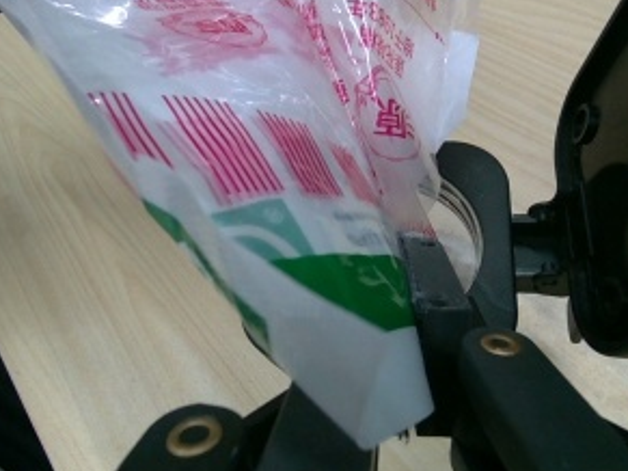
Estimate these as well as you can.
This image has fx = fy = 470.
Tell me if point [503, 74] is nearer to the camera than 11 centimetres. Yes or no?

no

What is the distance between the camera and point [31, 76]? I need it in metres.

Depth: 0.356 metres.

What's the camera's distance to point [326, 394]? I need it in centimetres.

The depth is 6.5 centimetres.

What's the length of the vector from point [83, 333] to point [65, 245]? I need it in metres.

They're about 0.057 metres apart.

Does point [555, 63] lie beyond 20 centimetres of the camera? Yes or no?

yes

